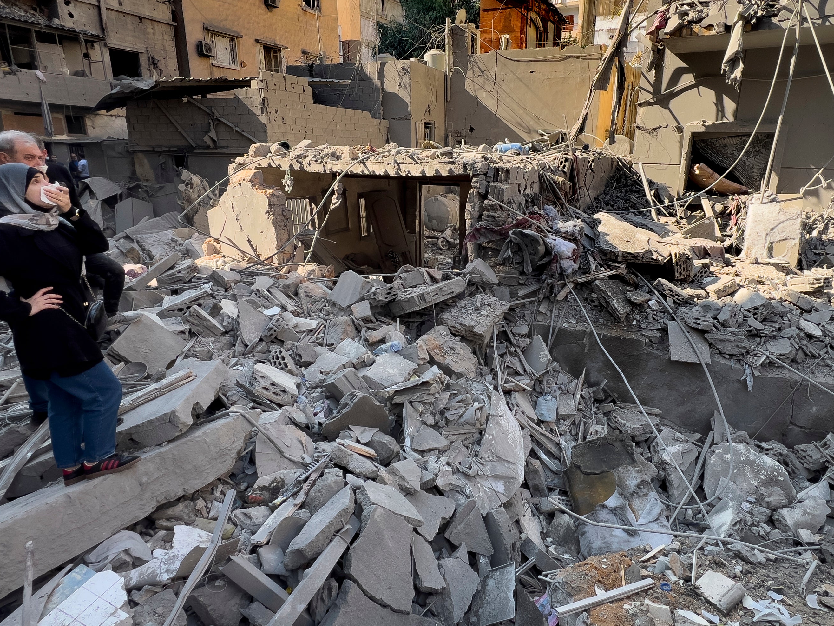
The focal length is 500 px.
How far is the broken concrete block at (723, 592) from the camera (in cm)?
340.0
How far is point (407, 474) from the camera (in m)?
3.658
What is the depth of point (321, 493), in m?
3.240
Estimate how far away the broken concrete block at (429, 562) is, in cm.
318.6
